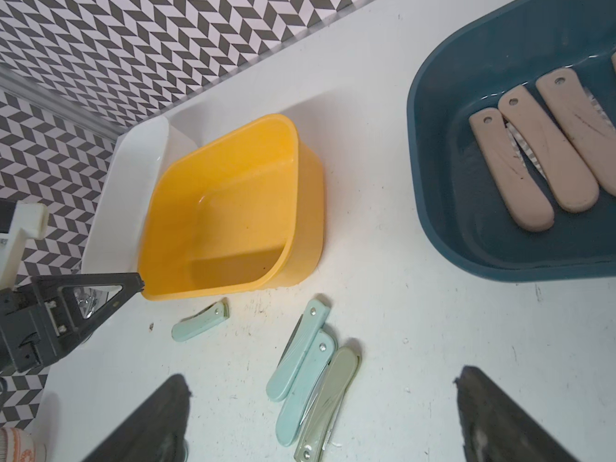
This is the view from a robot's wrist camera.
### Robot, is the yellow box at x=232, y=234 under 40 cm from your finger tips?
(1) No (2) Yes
2

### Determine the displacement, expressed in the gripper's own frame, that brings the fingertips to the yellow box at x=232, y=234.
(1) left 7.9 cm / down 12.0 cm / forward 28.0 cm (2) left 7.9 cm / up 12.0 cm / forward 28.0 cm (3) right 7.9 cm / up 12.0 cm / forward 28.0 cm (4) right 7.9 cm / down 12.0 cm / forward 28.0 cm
1

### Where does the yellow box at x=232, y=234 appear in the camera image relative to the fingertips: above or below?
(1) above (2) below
1

